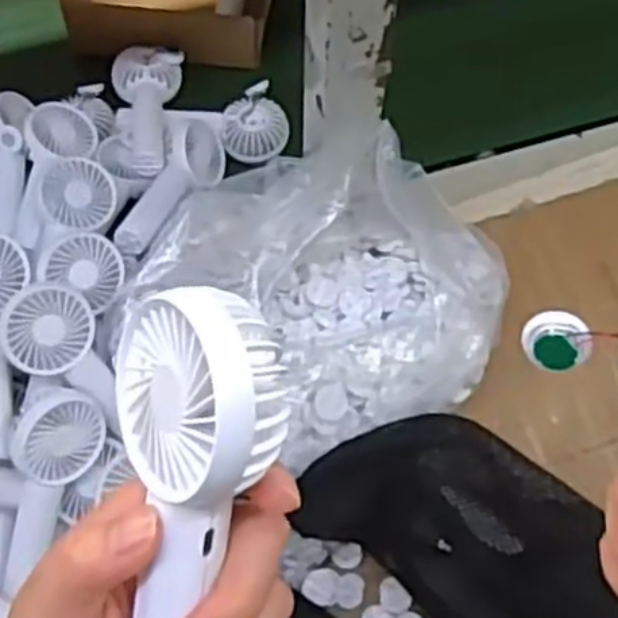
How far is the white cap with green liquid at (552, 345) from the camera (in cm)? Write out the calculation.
Edges: (520, 340), (592, 340)
Actual span ≈ 2.4 cm
Span in pixels = 592 - 520 = 72 px
Focal length ≈ 920 px
Distance from the camera = focal length · actual span / span in pixels = 920 · 2.4 / 72 = 30.7 cm
